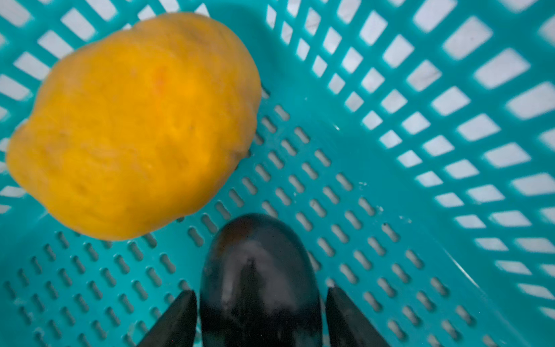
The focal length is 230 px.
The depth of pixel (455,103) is 7.8 centimetres.
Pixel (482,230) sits 9.4 centimetres from the camera.
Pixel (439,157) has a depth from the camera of 8.7 centimetres.
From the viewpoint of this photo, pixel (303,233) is 11.2 centimetres away.
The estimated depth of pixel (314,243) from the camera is 11.1 centimetres.
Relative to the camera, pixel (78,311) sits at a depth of 10.5 centimetres.
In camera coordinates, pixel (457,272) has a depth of 11.1 centimetres.
